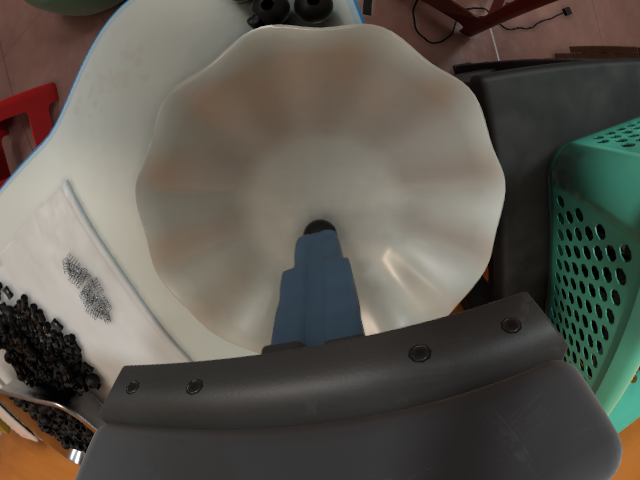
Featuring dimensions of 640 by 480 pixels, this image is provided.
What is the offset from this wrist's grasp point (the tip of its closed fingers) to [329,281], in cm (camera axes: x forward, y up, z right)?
(-4.5, -1.0, 0.3)

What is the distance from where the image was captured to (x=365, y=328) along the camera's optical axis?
0.578 feet

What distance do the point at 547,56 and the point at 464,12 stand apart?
1.191 ft

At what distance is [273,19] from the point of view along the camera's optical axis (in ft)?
0.36

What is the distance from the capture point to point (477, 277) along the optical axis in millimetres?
151

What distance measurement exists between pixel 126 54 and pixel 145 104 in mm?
33

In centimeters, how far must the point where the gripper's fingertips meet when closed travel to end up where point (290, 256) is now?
3.0

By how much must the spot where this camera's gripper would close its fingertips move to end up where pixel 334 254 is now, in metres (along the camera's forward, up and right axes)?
(-0.027, -0.001, 0.006)

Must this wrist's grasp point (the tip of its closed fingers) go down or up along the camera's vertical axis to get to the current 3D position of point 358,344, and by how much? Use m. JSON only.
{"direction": "down", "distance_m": 0.018}

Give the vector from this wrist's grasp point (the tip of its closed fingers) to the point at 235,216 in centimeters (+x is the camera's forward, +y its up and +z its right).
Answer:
(0.8, 1.7, -4.6)

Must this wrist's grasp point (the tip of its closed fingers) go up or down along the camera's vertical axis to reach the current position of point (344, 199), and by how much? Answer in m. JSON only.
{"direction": "up", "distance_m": 0.026}

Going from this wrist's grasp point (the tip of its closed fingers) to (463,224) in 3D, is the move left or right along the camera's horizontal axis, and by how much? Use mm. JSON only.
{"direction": "right", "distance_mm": 72}

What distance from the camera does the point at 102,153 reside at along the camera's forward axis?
149 millimetres

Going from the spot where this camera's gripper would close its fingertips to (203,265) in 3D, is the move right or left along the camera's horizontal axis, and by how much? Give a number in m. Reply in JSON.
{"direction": "left", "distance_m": 0.063}

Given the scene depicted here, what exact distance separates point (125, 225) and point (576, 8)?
1219mm

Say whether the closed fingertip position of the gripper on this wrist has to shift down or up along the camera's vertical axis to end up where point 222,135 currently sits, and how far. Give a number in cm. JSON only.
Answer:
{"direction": "up", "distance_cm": 5.3}

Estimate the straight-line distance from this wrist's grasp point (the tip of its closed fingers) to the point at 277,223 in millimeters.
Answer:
31

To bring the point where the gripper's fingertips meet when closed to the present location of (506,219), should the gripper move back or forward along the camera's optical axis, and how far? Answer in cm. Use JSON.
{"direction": "forward", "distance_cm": 8.5}

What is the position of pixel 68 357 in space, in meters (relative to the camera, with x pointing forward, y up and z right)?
(0.234, -0.127, -0.272)

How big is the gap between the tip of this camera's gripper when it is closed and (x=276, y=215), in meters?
0.03
